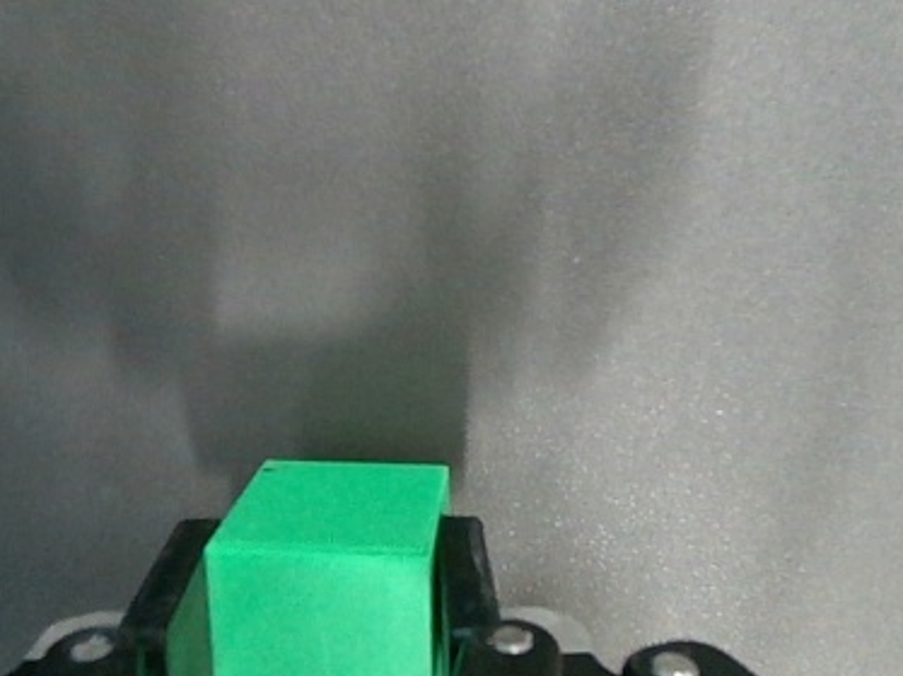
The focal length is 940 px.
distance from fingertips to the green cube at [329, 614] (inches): 1.3
